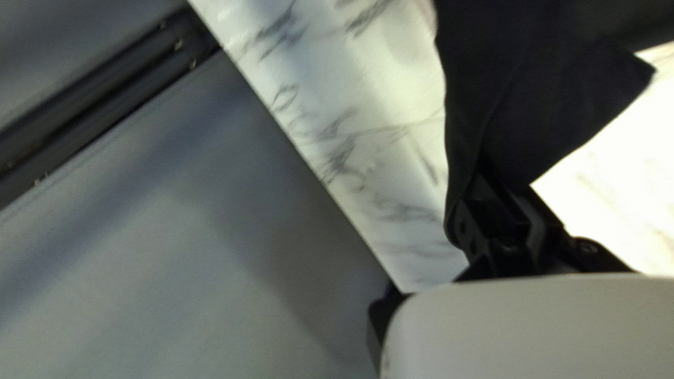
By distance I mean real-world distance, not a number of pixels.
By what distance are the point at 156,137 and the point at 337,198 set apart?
0.221m

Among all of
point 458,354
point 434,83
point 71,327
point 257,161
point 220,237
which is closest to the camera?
point 458,354

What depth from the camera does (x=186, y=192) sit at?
398 mm

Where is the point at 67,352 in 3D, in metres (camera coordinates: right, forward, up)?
(-0.229, 0.325, -0.129)

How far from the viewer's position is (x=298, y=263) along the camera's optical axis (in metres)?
0.489

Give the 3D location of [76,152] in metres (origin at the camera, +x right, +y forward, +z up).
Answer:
(-0.228, 0.335, 0.042)

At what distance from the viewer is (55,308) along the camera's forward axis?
0.321 metres

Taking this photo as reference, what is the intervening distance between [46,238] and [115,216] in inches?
2.09

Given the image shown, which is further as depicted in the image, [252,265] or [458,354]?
[252,265]

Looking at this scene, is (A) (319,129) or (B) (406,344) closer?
(B) (406,344)

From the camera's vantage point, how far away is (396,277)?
0.573m

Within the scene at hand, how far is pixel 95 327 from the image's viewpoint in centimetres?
33.9

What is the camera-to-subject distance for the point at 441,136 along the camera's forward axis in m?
0.338

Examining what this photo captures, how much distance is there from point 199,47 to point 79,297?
26.2cm

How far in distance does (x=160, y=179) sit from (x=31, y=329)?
0.160m

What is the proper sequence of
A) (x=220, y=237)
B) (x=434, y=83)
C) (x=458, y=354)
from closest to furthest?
(x=458, y=354) → (x=434, y=83) → (x=220, y=237)

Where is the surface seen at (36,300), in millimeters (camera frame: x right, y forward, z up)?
(-245, 313, -81)

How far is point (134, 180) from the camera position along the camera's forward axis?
36.5 cm

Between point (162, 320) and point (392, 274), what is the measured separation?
317 millimetres

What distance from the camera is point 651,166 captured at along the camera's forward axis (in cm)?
26.3

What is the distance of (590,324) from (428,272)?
455 millimetres

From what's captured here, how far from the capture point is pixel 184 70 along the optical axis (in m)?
0.399
